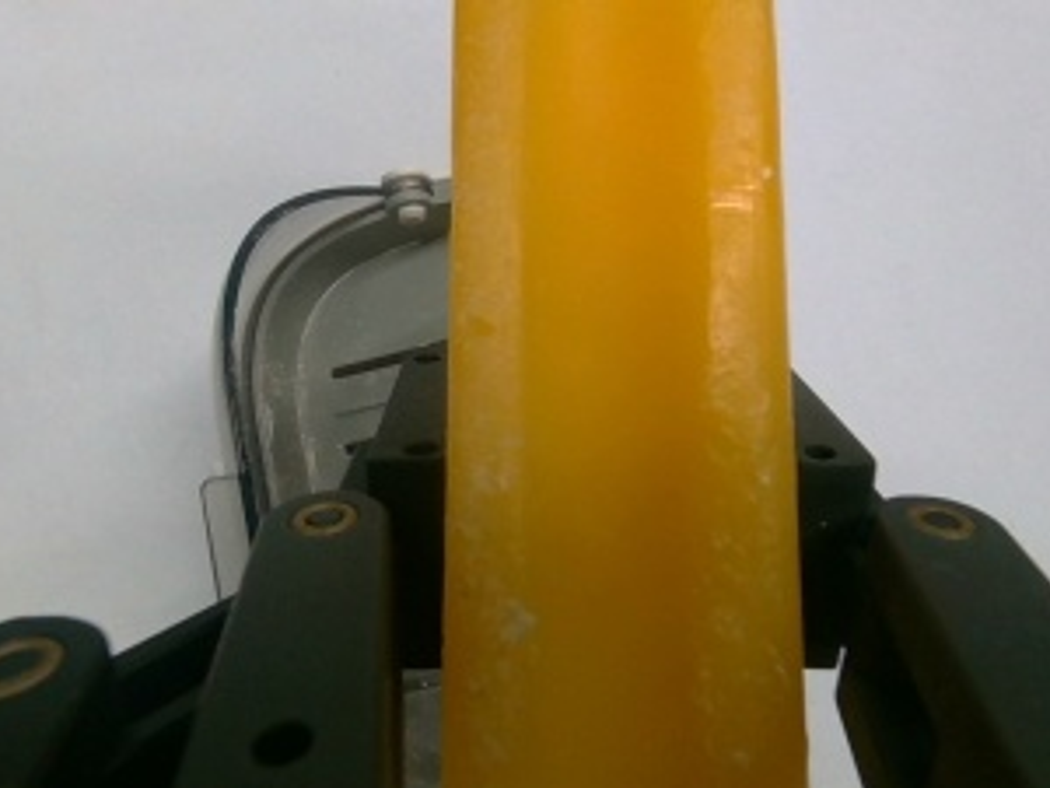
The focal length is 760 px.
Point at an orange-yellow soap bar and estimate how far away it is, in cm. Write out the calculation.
Location: (624, 737)
Endpoints: (449, 420), (789, 420)
Apparent size = 789 - 449 = 340 px
Physical size ~ 3.4 cm
Depth = focal length * physical size / apparent size = 760 * 3.4 / 340 = 7.6 cm
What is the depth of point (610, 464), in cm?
7.3
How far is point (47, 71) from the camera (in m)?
0.186
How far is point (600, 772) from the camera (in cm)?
7.0
